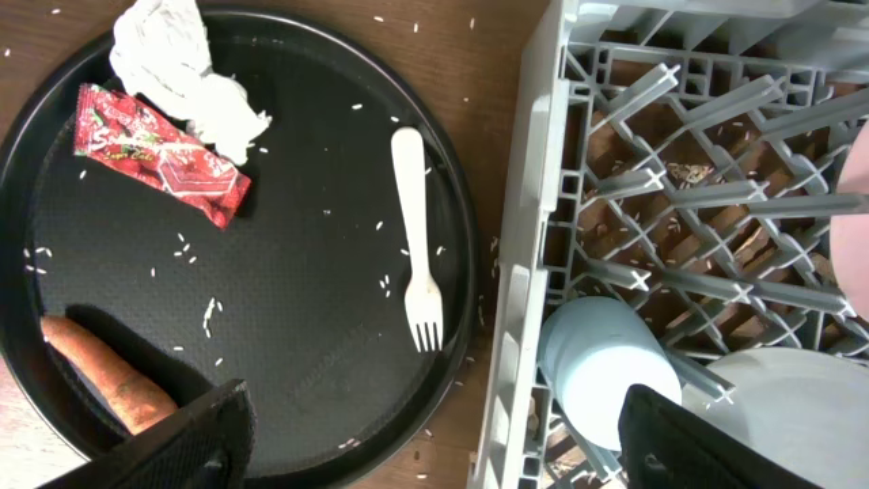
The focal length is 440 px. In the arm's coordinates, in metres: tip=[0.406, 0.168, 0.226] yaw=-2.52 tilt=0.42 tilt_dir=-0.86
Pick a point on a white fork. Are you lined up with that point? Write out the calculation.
White fork: at (424, 306)
Going straight down, the gripper lands at: (444, 287)
Gap right in the image ≈ -0.014 m
Gap up in the image ≈ -0.012 m
Image right, in the arm's axes = (cos(yaw), sin(yaw)) = (cos(-2.52), sin(-2.52)) = (-0.813, -0.582)
Image up, in the arm's axes = (-sin(yaw), cos(yaw)) = (0.582, -0.813)
Move = gap right × image right + gap up × image up = -0.014 × (-0.813, -0.582) + (-0.012) × (0.582, -0.813) = (0.004, 0.018) m
Goal = tip + move = (0.406, 0.168) + (0.004, 0.018) = (0.410, 0.186) m
Distance to move = √(0.004² + 0.018²) = 0.018 m
Lined up (within 0.02 m)? 0.018 < 0.02, so yes
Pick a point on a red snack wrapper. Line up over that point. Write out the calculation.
Red snack wrapper: at (128, 137)
Going straight down, the gripper lands at: (444, 287)
Gap right in the image ≈ -0.232 m
Gap up in the image ≈ 0.109 m
Image right, in the arm's axes = (cos(yaw), sin(yaw)) = (cos(-2.52), sin(-2.52)) = (-0.813, -0.582)
Image up, in the arm's axes = (-sin(yaw), cos(yaw)) = (0.582, -0.813)
Move = gap right × image right + gap up × image up = -0.232 × (-0.813, -0.582) + 0.109 × (0.582, -0.813) = (0.252, 0.046) m
Goal = tip + move = (0.406, 0.168) + (0.252, 0.046) = (0.658, 0.214) m
Distance to move = √(0.252² + 0.046²) = 0.256 m
Lined up to begin with (within 0.02 m)? 0.256 ≥ 0.02, so no
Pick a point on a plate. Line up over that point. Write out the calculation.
Plate: at (308, 328)
Going straight down, the gripper lands at: (444, 287)
Gap right in the image ≈ -0.101 m
Gap up in the image ≈ -0.031 m
Image right, in the arm's axes = (cos(yaw), sin(yaw)) = (cos(-2.52), sin(-2.52)) = (-0.813, -0.582)
Image up, in the arm's axes = (-sin(yaw), cos(yaw)) = (0.582, -0.813)
Move = gap right × image right + gap up × image up = -0.101 × (-0.813, -0.582) + (-0.031) × (0.582, -0.813) = (0.064, 0.084) m
Goal = tip + move = (0.406, 0.168) + (0.064, 0.084) = (0.470, 0.252) m
Distance to move = √(0.064² + 0.084²) = 0.106 m
Lined up to begin with (within 0.02 m)? 0.106 ≥ 0.02, so no
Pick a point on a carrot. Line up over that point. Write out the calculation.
Carrot: at (143, 405)
Going straight down, the gripper lands at: (444, 287)
Gap right in the image ≈ -0.213 m
Gap up in the image ≈ -0.084 m
Image right, in the arm's axes = (cos(yaw), sin(yaw)) = (cos(-2.52), sin(-2.52)) = (-0.813, -0.582)
Image up, in the arm's axes = (-sin(yaw), cos(yaw)) = (0.582, -0.813)
Move = gap right × image right + gap up × image up = -0.213 × (-0.813, -0.582) + (-0.084) × (0.582, -0.813) = (0.124, 0.192) m
Goal = tip + move = (0.406, 0.168) + (0.124, 0.192) = (0.530, 0.360) m
Distance to move = √(0.124² + 0.192²) = 0.229 m
Lined up to begin with (within 0.02 m)? 0.229 ≥ 0.02, so no
